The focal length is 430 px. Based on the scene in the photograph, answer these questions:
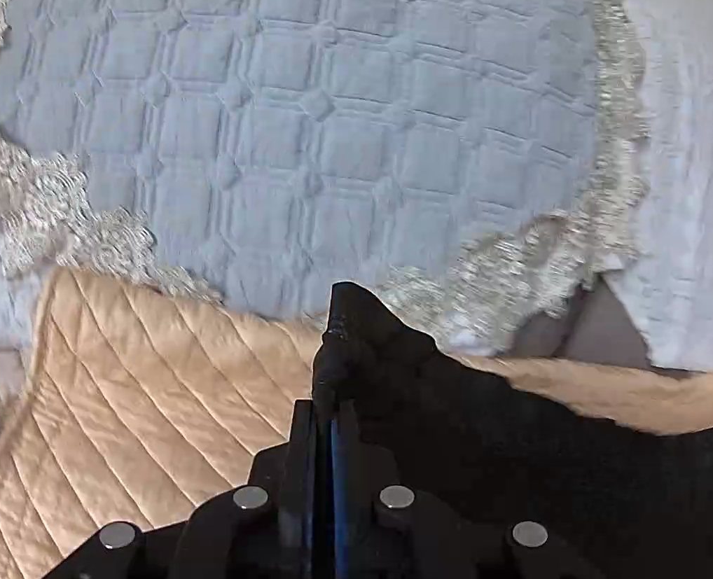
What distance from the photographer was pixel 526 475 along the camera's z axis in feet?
0.564

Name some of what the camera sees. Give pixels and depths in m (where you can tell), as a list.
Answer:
- tan quilted cover (158, 378): 0.268 m
- large black garment (592, 448)

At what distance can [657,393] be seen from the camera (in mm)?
407

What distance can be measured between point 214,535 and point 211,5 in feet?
1.050

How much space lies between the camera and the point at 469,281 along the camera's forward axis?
1.092ft

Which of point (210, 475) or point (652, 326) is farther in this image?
point (652, 326)

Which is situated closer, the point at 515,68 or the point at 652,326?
the point at 515,68

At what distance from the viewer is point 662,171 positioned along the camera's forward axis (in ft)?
1.219

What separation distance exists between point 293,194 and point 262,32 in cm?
12.3

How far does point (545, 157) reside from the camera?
1.061ft

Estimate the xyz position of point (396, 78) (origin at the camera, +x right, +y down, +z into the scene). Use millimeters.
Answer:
(31, -152, 283)

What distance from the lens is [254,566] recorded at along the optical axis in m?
0.064

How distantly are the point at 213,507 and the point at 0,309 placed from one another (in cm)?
33.9

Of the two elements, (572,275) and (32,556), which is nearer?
(32,556)

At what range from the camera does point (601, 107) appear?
33.3 cm

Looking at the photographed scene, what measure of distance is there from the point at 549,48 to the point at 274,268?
29.9cm

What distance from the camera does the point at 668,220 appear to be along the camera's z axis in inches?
15.19

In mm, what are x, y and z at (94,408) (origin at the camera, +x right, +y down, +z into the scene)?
(-167, 77, 232)
